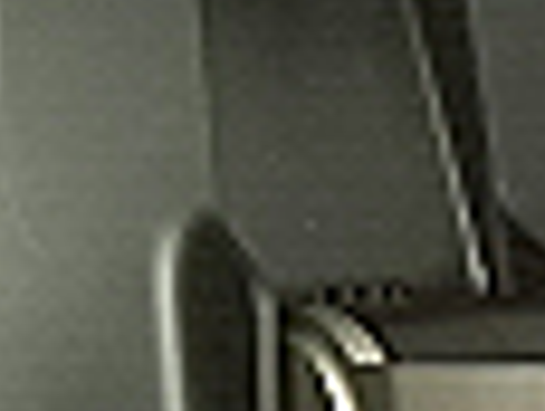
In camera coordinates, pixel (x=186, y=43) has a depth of 48.0 centimetres.
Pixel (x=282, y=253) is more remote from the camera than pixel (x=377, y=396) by 13.3 centimetres.
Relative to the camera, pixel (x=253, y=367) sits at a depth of 41.5 centimetres.
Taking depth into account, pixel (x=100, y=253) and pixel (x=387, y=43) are 26.8 centimetres apart.
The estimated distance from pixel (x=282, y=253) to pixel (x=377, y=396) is 14.8 centimetres.
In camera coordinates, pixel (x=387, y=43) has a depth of 59.8 centimetres.
